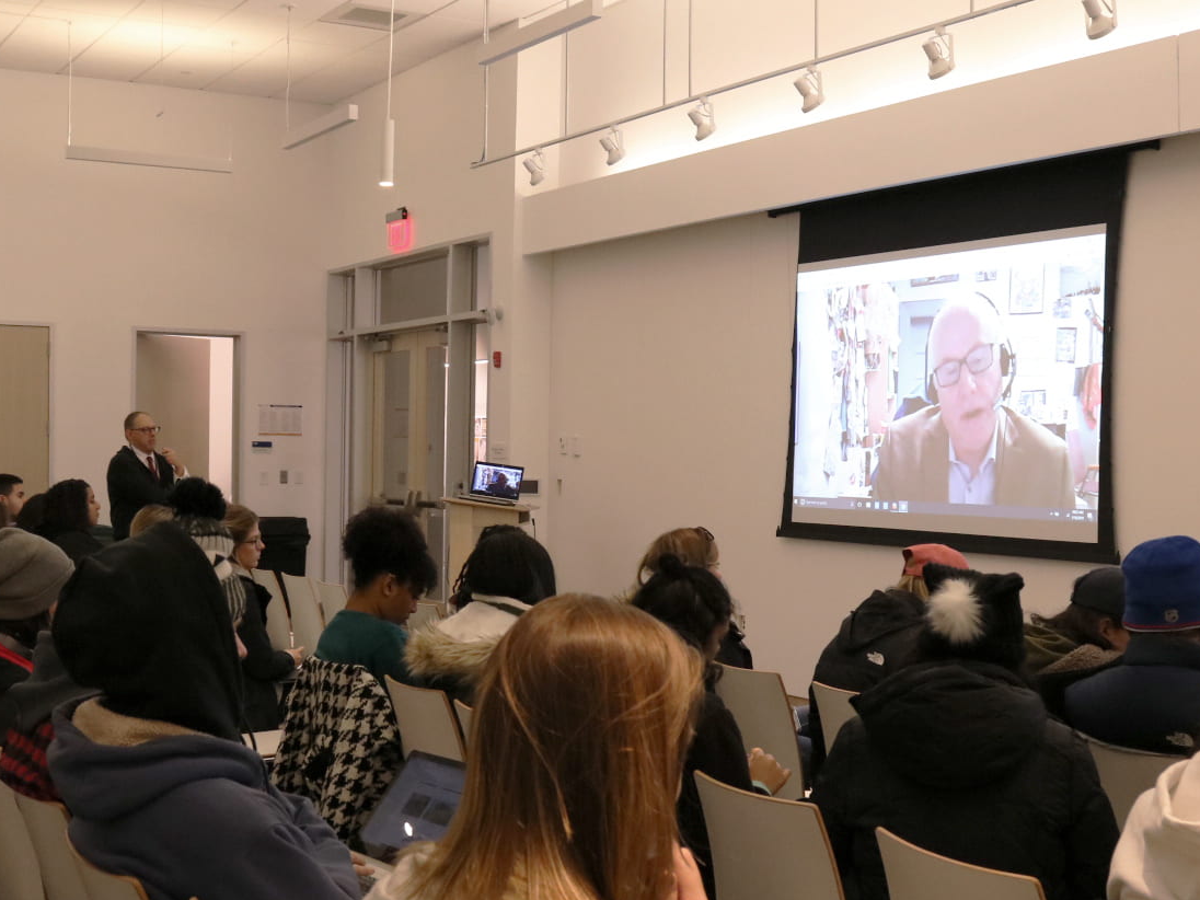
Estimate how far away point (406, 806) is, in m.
2.711
